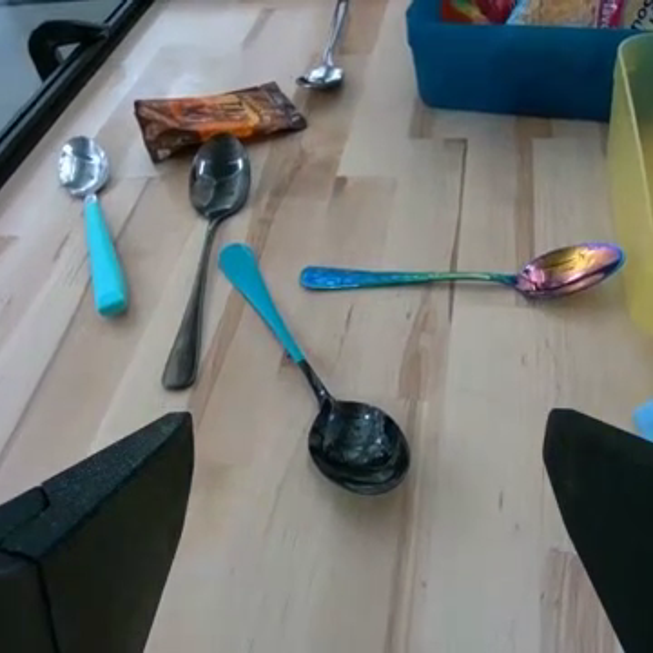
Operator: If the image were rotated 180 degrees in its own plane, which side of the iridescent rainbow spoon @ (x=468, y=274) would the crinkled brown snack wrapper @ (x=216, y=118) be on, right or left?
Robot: right
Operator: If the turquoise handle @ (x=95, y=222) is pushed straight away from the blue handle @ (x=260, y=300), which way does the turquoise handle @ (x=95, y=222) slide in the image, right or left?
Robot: left
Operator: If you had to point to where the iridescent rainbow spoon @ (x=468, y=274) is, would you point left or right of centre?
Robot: right
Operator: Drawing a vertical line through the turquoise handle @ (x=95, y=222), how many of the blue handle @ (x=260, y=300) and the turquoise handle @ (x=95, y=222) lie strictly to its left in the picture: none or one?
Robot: none
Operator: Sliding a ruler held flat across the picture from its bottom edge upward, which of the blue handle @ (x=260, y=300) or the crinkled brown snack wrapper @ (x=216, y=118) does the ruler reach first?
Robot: the blue handle
